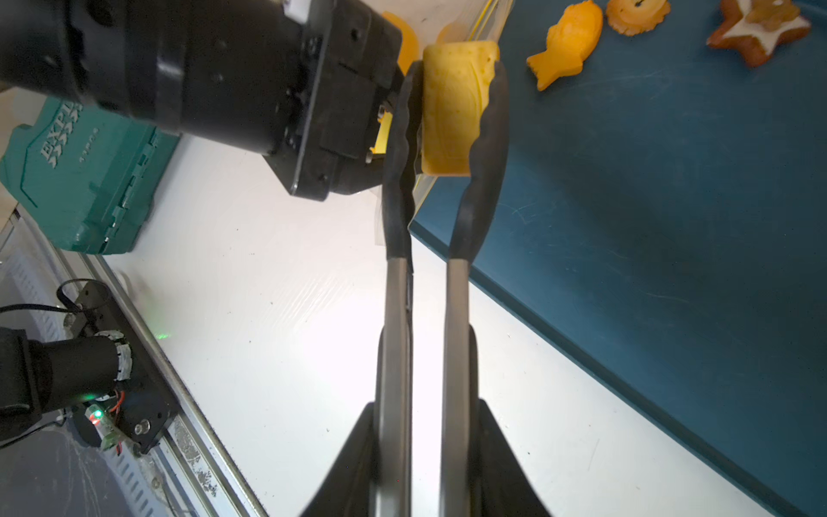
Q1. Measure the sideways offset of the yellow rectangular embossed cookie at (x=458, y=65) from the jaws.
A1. right: 1.5 centimetres

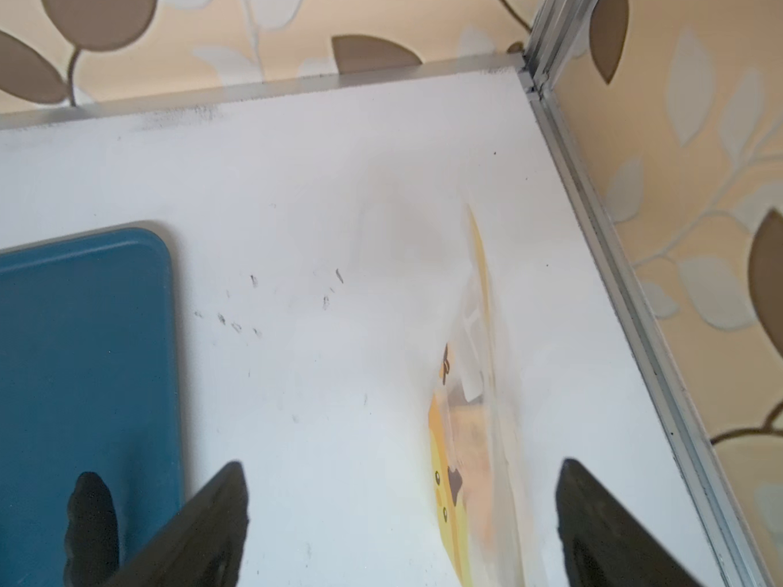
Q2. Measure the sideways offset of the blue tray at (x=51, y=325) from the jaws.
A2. left: 26.9 centimetres

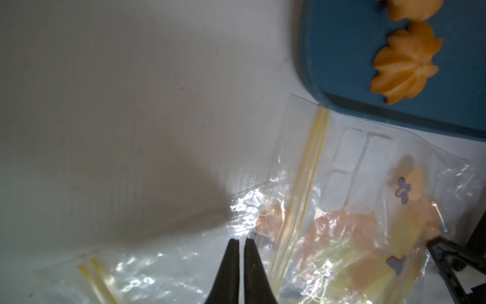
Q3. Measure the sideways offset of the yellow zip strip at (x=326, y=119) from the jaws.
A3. right: 5.3 centimetres

